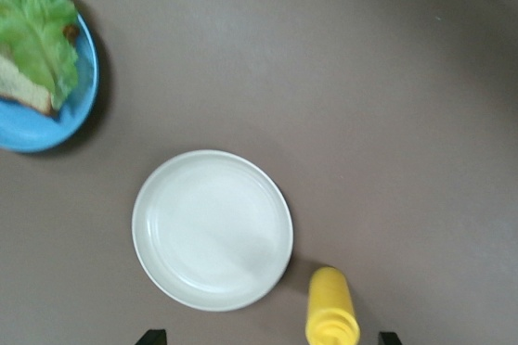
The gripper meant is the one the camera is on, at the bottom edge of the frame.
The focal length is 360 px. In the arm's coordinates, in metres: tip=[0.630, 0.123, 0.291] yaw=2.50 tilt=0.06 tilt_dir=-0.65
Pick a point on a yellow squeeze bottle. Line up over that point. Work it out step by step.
Yellow squeeze bottle: at (330, 327)
Going straight down, the gripper lands at: (302, 229)
Gap right in the picture ~ 0.031 m
Gap up in the picture ~ -0.062 m
Picture right, in the arm's axes = (cos(yaw), sin(yaw)) = (cos(2.50), sin(2.50)) = (-0.801, 0.598)
Picture up, in the arm's axes = (-sin(yaw), cos(yaw)) = (-0.598, -0.801)
Move = gap right * picture right + gap up * picture up = 0.031 * (-0.801, 0.598) + (-0.062) * (-0.598, -0.801) = (0.012, 0.068) m
Goal = tip + move = (0.630, 0.123) + (0.012, 0.068) = (0.642, 0.191) m
Length of the move = sqrt(0.012**2 + 0.068**2) = 0.069 m
Lined up before the move (within 0.02 m)? 0.069 >= 0.02, so no
